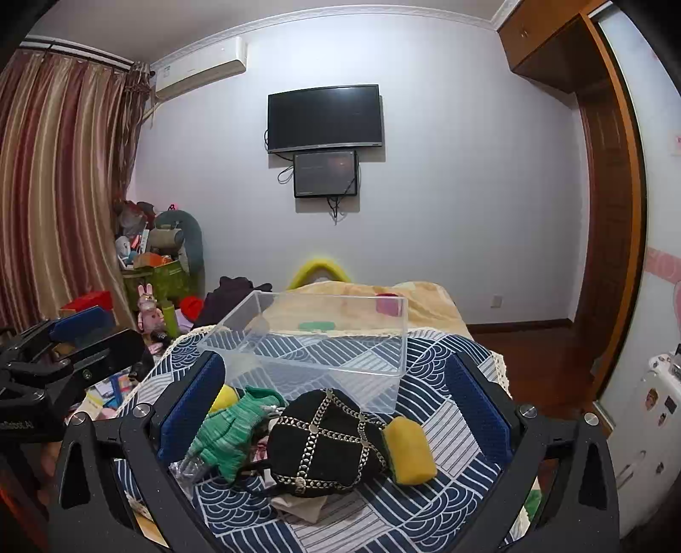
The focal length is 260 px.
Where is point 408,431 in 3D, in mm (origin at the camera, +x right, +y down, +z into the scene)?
(70, 137, 208)

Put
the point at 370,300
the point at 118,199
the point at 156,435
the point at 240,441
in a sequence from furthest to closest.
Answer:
the point at 118,199 > the point at 370,300 > the point at 240,441 > the point at 156,435

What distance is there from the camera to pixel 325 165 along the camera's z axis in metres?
1.49

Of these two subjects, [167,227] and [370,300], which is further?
[167,227]

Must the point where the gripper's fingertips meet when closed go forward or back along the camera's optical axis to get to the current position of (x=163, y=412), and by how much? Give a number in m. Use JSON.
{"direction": "back", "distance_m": 0.064}

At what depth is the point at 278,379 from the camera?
28.7cm

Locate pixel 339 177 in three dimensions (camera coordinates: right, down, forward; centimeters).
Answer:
(3.6, -63.6, 150.3)

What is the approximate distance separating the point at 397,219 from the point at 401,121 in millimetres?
657

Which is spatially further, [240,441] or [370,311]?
[370,311]

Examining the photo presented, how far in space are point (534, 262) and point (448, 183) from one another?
894 millimetres

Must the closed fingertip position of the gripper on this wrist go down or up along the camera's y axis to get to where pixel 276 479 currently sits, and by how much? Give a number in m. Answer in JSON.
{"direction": "down", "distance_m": 0.115}

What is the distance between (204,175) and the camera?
1.66m

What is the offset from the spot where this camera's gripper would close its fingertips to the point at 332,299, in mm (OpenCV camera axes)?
(-2, -12, 276)

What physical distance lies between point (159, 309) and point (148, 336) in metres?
0.14

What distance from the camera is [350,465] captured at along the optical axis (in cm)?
17.3

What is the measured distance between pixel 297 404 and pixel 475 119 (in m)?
1.91

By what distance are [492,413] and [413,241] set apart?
165.8 cm

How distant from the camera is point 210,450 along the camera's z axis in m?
0.20

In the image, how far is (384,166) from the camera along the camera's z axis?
1515 mm

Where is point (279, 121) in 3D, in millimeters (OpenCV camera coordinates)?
(-341, -1039, 1443)

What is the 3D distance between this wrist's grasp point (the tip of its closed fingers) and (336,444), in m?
0.11

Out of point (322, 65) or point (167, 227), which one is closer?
point (322, 65)

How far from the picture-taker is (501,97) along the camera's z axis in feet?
4.01

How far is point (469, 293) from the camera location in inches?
66.08

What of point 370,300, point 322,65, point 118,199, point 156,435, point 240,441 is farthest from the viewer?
point 118,199

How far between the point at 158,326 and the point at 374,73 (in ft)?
6.40

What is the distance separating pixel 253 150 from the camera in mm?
1578
